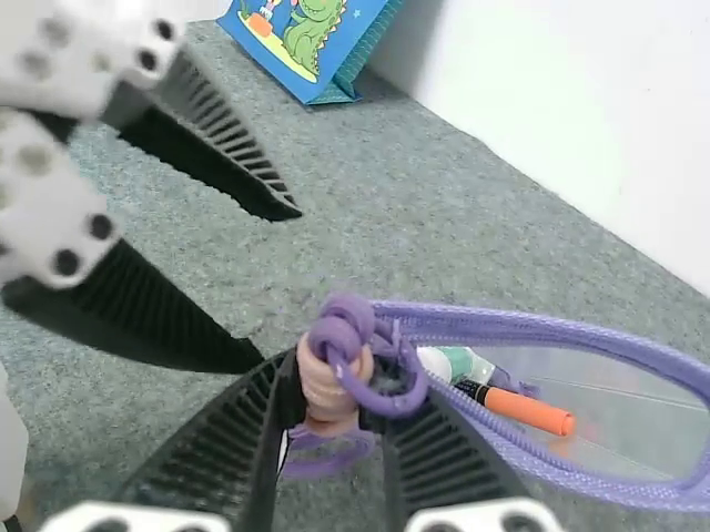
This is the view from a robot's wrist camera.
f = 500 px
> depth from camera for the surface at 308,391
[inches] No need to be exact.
approximately 4 in
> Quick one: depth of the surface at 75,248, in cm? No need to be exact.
approximately 11 cm
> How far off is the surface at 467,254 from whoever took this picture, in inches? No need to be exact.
approximately 17 in
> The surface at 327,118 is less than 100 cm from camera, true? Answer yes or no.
yes
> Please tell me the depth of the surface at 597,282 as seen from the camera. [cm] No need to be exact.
approximately 45 cm
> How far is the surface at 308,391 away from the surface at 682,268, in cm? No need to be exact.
approximately 47 cm
